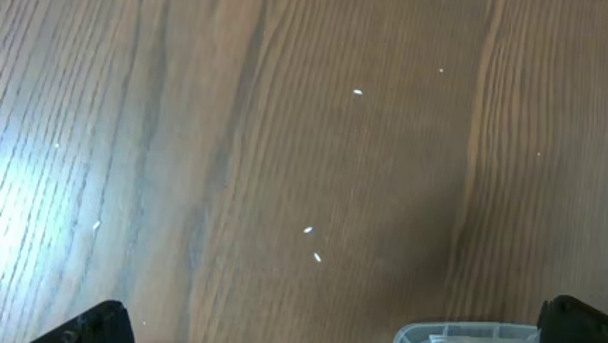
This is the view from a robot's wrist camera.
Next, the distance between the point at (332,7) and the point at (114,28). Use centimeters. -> 15.8
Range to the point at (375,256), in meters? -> 0.346
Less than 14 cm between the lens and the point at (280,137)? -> No.
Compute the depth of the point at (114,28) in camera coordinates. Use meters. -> 0.319
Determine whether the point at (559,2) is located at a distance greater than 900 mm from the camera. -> No.
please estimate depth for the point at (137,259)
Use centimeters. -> 31.0
